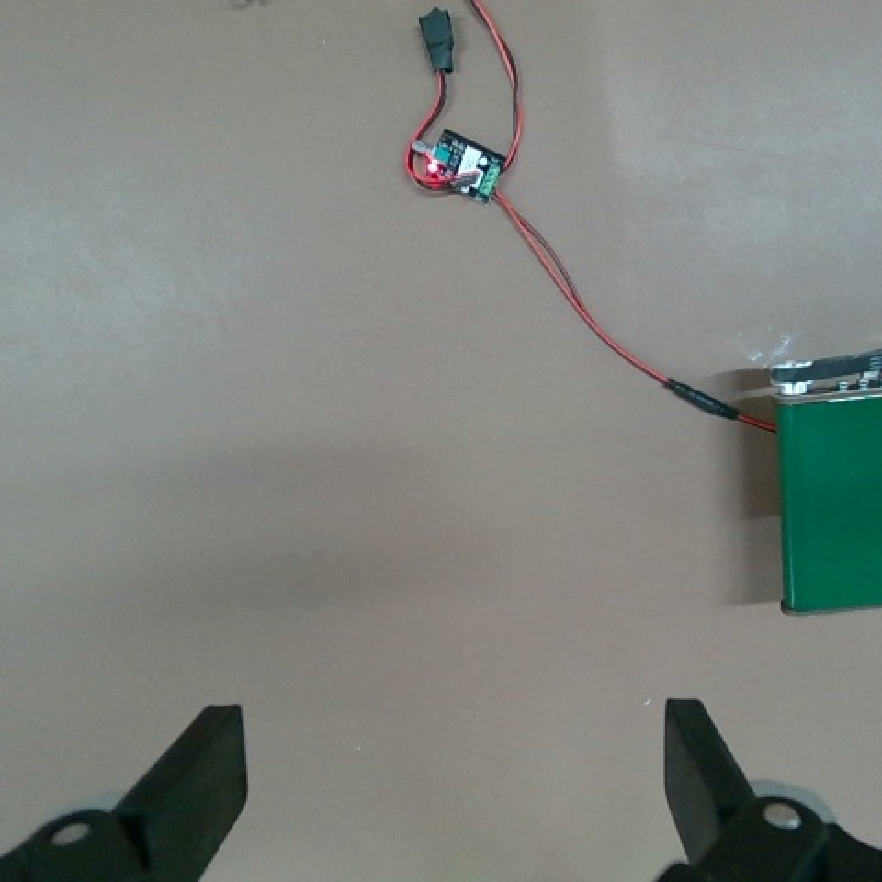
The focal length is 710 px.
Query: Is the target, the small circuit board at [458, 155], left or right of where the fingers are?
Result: Left
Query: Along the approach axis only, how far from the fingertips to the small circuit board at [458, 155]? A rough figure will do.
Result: ~36 cm
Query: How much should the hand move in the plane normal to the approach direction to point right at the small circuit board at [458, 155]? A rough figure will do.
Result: Left: 2 cm / up: 24 cm
